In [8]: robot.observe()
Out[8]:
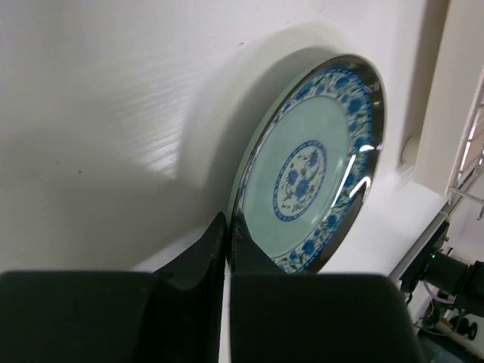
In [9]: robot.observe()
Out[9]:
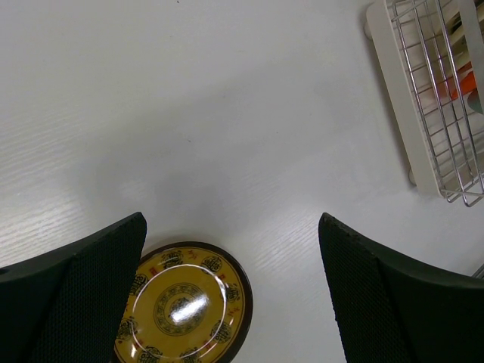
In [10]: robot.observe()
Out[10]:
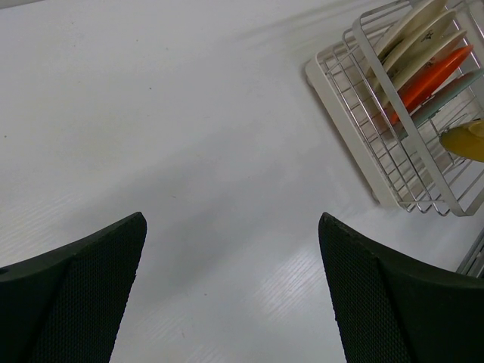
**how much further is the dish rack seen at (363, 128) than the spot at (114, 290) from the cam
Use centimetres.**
About 39.1 cm.

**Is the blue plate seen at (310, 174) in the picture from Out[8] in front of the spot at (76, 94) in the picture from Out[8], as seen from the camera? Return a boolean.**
False

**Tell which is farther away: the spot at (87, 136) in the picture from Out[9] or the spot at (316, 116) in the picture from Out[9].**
The spot at (316, 116) in the picture from Out[9] lies farther out.

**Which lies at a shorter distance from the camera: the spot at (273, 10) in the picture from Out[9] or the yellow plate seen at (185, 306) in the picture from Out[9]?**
The yellow plate seen at (185, 306) in the picture from Out[9] is in front.

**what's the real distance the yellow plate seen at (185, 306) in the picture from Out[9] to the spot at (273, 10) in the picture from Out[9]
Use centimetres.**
Best guess: 35.2 cm.

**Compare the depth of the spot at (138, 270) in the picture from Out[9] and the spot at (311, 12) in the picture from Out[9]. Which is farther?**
My answer is the spot at (311, 12) in the picture from Out[9].

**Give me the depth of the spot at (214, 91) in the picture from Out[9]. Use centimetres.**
The spot at (214, 91) in the picture from Out[9] sits about 32.3 cm away.

